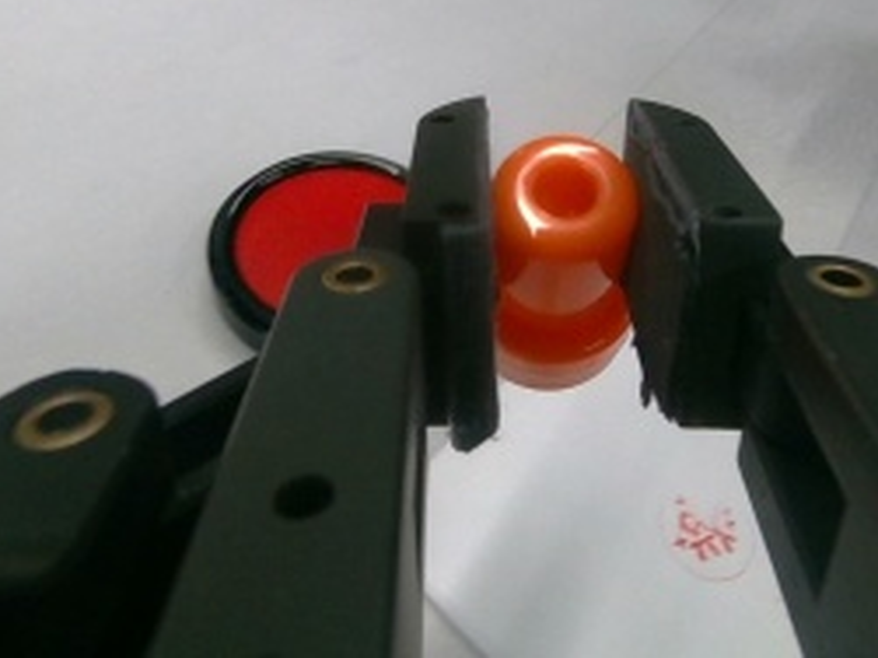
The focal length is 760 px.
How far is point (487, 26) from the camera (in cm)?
30.4
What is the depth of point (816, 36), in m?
0.353
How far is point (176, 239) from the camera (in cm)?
20.6
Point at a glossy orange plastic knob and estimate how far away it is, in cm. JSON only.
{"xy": [561, 183], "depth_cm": 10.3}
